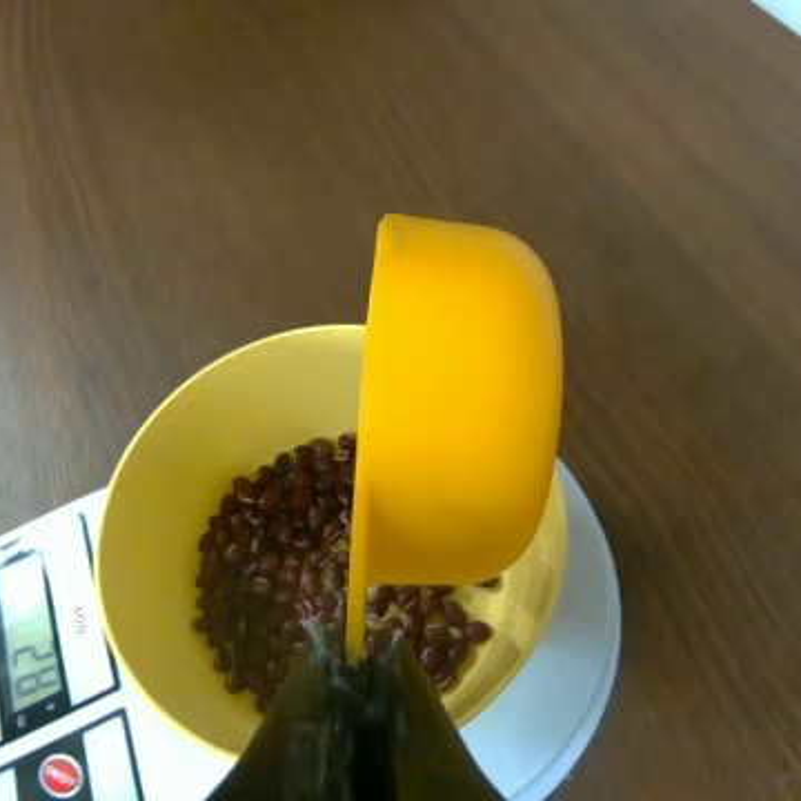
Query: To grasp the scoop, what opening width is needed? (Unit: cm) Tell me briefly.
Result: Maybe 3.0 cm.
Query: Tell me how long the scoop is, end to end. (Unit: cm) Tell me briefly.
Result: 6.0 cm or so.
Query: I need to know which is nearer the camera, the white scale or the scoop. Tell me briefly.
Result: The scoop.
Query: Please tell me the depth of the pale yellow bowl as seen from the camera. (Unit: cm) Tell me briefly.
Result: 22.6 cm from the camera.
